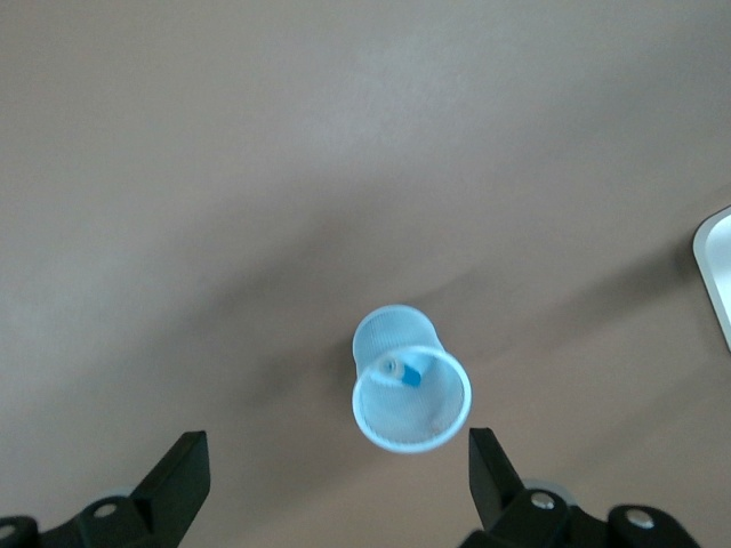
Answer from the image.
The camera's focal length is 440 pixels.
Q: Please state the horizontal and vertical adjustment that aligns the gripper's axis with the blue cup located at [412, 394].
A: Move the gripper 0.06 metres right and 0.08 metres down.
